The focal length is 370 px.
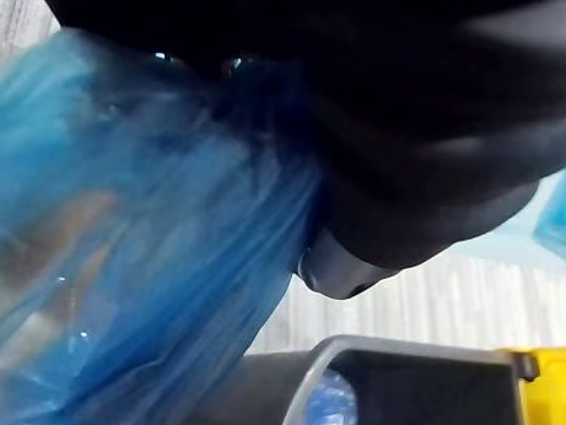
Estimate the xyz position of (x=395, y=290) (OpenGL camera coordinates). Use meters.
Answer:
(0.263, -0.182, -0.852)

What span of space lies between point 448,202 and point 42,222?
0.267 feet

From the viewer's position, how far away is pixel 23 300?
0.074 m

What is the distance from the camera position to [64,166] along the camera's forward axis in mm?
79

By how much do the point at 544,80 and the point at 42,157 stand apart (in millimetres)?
92

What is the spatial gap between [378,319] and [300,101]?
796 millimetres

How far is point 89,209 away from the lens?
0.078 m

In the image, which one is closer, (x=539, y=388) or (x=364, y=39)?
(x=364, y=39)

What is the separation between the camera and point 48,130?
0.081 m

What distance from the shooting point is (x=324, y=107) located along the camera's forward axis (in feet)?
0.236

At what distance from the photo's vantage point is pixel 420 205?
74 mm

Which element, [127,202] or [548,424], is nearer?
[127,202]

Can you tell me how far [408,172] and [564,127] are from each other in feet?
0.082

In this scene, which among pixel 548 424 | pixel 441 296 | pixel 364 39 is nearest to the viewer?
pixel 364 39

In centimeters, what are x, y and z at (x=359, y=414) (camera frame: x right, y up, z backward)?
(9.5, -25.2, -45.1)

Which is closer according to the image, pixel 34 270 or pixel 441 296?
pixel 34 270

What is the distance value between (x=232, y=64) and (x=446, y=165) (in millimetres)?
48

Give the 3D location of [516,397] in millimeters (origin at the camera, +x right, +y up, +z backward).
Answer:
(219, -174, -337)

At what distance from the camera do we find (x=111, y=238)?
0.077 metres

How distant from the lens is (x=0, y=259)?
77mm

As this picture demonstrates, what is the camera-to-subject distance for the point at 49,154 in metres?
0.080

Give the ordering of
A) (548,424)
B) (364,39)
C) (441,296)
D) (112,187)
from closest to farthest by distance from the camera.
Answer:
(364,39) < (112,187) < (548,424) < (441,296)

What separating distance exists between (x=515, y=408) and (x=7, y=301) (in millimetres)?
412
